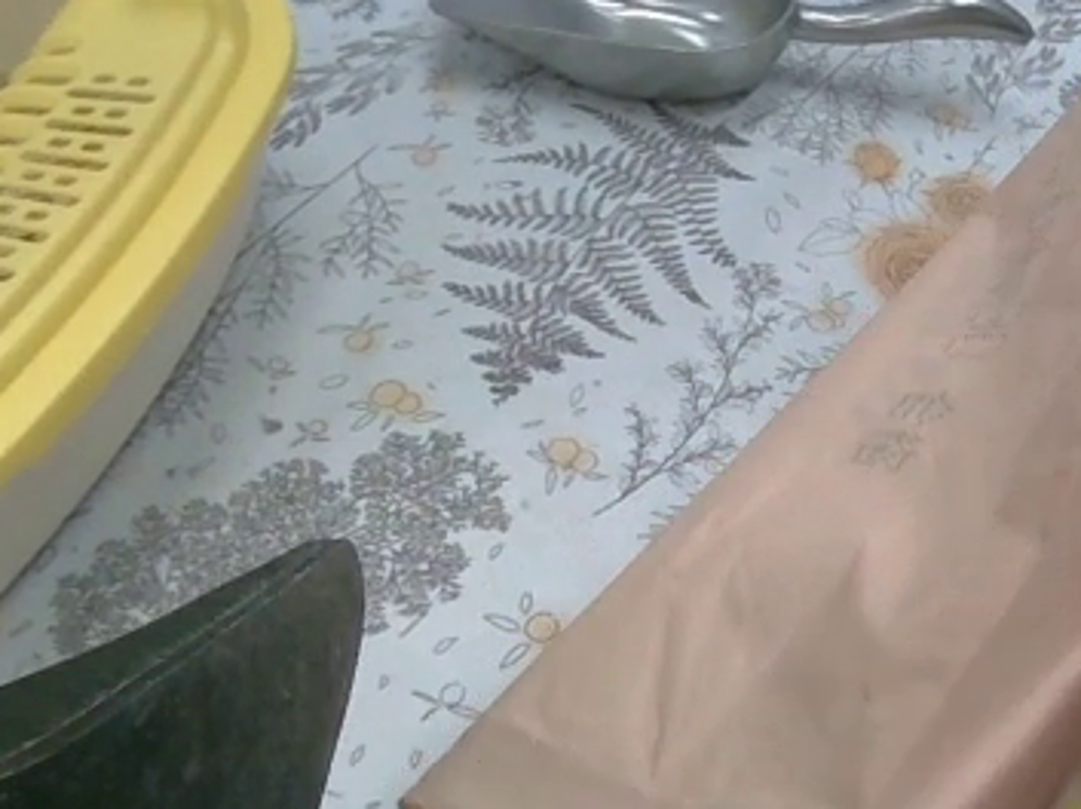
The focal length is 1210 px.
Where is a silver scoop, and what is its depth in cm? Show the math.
Pixel: (675, 13)
Opposite edges: (436, 12), (1015, 12)
Size in the image = 1015 - 436 = 579 px
True size: about 22.4 cm
Depth = focal length * true size / size in the image = 1210 * 22.4 / 579 = 46.8 cm
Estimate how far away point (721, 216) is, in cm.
45.0
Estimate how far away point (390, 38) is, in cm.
48.2
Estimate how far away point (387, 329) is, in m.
0.401
